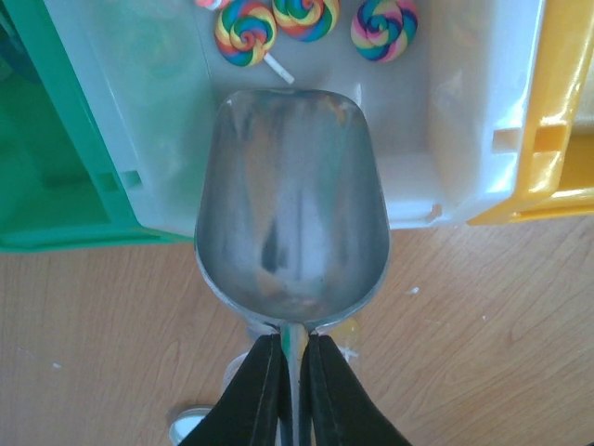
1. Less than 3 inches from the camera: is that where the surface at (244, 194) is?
no
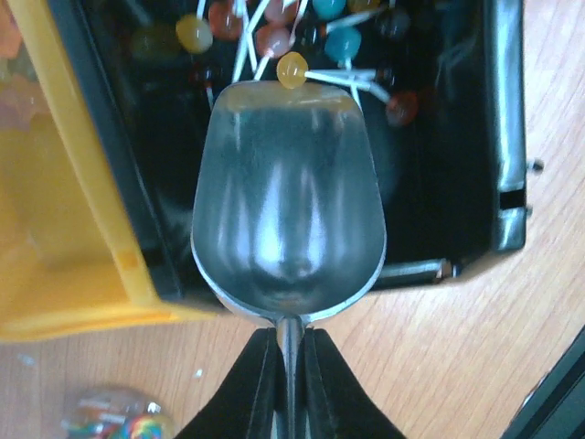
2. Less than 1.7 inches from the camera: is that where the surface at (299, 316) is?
no
